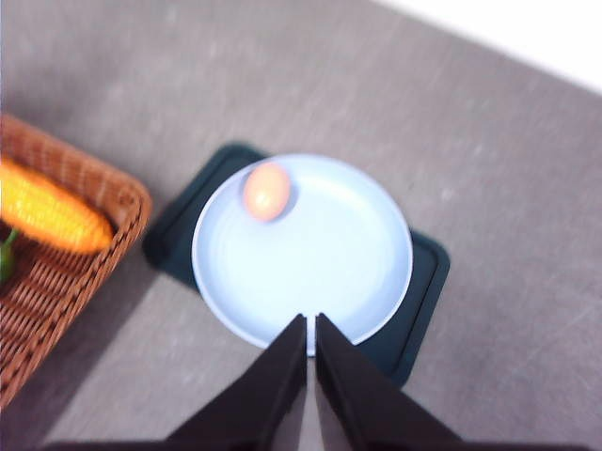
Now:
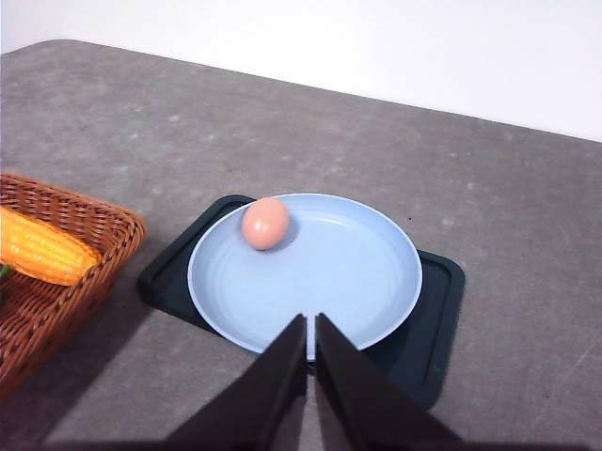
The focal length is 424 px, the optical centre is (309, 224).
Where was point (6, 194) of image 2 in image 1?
[0, 141]
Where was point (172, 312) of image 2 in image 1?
[178, 276]
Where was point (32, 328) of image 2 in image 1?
[53, 321]
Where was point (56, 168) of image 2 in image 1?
[45, 84]
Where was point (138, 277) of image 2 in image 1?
[145, 237]
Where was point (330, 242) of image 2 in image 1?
[330, 214]
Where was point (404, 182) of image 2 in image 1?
[413, 138]
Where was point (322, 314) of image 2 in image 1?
on the gripper
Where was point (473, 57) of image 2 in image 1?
out of view
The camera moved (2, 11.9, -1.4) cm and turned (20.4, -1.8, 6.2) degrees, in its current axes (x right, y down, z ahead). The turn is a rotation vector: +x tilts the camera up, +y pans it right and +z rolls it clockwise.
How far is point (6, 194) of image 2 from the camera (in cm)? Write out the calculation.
In image 1: (0, 141)
Lens distortion: small
With the camera's turn undone = (0, 141) rotated by (-20.4, 1.8, -6.2) degrees = (19, 326)
Disparity in y = 326 − 194 = 132 px
Pixels from centre = 326 − 224 = 102 px
Depth = (focal length × move down − pixels from centre × move ahead) / disparity = (424 × 11.9 − 102 × (-1.4)) / 132 = (5045.6 − (-142.8)) / 132 = 5188.4 / 132 = 39.3 cm
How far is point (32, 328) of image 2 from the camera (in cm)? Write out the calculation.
In image 1: (53, 321)
Lens distortion: small
With the camera's turn undone = (53, 321) rotated by (-20.4, 1.8, -6.2) degrees = (50, 531)
Disparity in y = 531 − 328 = 203 px
Pixels from centre = 531 − 224 = 307 px
Depth = (focal length × move down − pixels from centre × move ahead) / disparity = (424 × 11.9 − 307 × (-1.4)) / 203 = (5045.6 − (-429.8)) / 203 = 5475.4 / 203 = 27.0 cm
